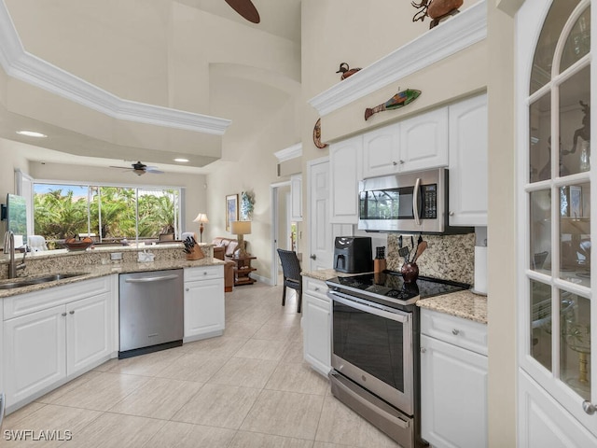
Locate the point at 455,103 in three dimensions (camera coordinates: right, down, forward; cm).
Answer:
(102, -79, 203)

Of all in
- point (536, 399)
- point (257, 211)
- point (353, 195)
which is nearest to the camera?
point (536, 399)

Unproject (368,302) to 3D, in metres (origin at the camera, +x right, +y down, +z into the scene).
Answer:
(0.48, 0.53, 2.11)

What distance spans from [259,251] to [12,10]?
17.6 ft

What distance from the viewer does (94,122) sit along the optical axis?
10.1ft

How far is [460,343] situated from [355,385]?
93cm

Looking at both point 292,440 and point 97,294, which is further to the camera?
point 97,294

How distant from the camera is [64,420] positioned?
2.21 meters

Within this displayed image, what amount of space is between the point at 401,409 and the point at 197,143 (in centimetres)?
352

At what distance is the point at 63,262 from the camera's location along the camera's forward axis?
331 centimetres

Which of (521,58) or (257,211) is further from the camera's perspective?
(257,211)

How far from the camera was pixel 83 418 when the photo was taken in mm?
2229

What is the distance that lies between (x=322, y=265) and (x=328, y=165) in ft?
3.80

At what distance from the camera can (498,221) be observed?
137 cm

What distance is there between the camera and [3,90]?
2293mm

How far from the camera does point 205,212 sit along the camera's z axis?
10.2 meters

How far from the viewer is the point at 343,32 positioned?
10.9 ft

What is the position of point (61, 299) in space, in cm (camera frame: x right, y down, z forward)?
(-201, 63, 263)

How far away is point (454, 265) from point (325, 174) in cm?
174

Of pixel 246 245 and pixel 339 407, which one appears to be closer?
pixel 339 407

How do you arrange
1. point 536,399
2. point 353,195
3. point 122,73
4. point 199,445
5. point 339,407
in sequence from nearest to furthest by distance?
point 536,399, point 199,445, point 339,407, point 353,195, point 122,73

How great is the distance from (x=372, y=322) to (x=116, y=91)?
3.44 m

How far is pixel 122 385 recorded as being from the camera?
8.80 feet
